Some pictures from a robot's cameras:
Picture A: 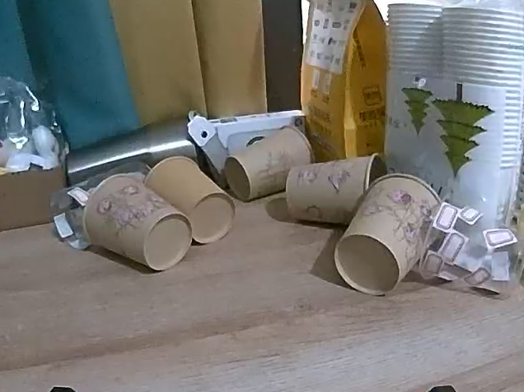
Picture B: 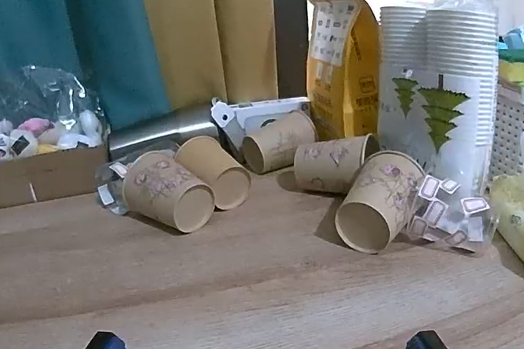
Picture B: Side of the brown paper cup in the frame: right.
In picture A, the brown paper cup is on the right.
